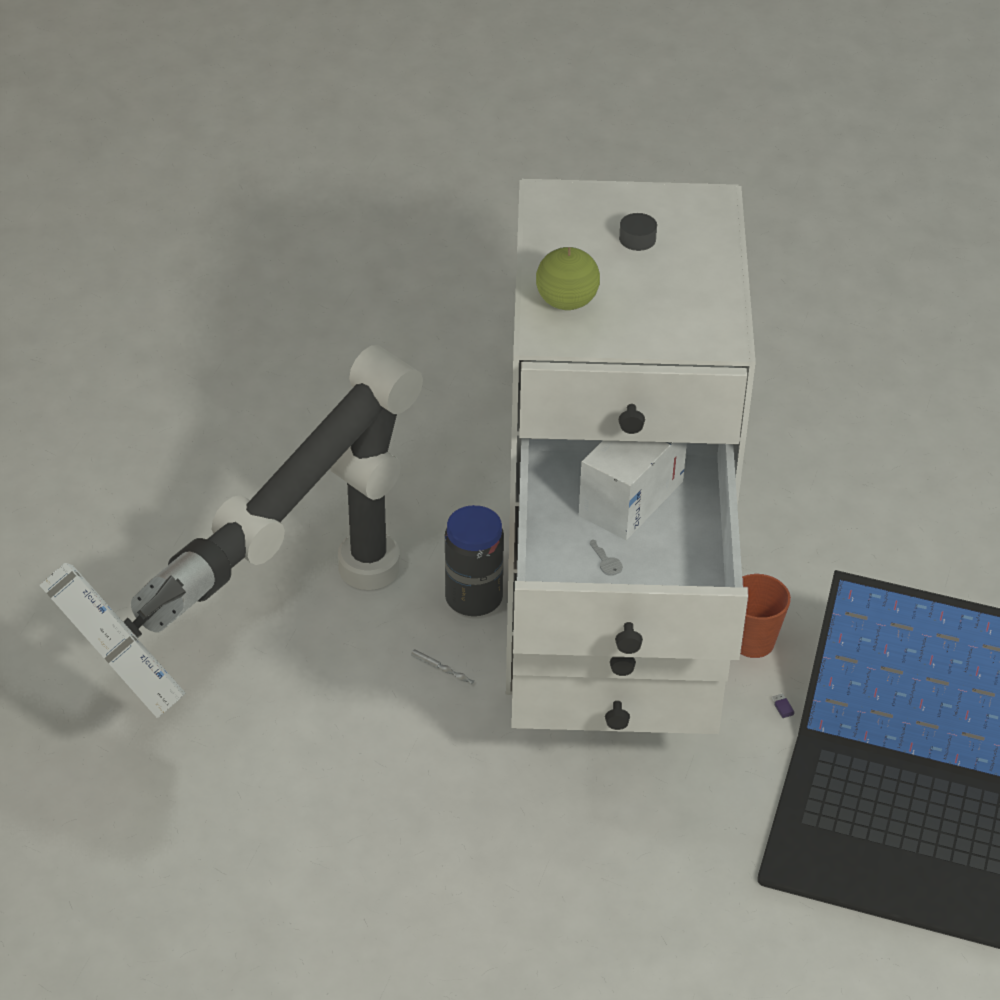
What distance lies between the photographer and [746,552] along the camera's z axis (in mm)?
2818

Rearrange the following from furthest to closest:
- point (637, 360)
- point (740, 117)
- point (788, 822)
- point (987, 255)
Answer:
point (740, 117) > point (987, 255) > point (788, 822) > point (637, 360)

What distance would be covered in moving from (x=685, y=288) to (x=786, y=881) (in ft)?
2.18

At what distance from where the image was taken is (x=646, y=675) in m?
2.37

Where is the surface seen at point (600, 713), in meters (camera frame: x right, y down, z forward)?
(0.111, 0.235, 2.442)

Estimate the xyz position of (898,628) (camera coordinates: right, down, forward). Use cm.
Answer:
(45.8, 14.8, 254.6)

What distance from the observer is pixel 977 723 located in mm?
2541

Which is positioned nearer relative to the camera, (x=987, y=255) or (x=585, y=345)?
(x=585, y=345)

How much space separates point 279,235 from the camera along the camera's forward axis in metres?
3.26

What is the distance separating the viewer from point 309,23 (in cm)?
365.9

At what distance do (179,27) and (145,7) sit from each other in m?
0.09

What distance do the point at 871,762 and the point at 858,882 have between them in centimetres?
17.0

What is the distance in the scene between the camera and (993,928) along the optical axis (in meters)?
2.41

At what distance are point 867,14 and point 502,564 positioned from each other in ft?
4.83

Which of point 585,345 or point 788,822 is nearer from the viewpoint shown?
point 585,345

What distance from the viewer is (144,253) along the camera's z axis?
3228 mm

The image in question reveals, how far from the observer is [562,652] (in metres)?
2.26
